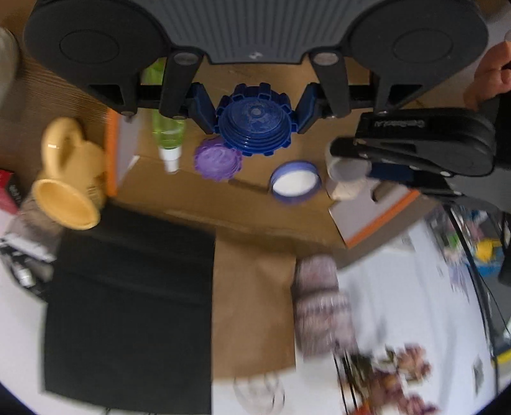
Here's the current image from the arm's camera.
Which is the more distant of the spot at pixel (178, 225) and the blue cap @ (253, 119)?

That's the spot at pixel (178, 225).

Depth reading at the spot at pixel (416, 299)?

I'd estimate 791 mm.

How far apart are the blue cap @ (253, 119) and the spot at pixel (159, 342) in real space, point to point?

Straight line: 306 mm.

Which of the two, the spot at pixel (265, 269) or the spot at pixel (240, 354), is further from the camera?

The spot at pixel (265, 269) sits farther back.

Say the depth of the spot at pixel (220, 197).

The camera is 282 mm from the spot at pixel (220, 197).

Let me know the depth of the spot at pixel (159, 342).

That's 251 mm.

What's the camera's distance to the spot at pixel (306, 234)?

I'd say 312 mm.

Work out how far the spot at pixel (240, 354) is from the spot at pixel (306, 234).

About 244 mm apart.

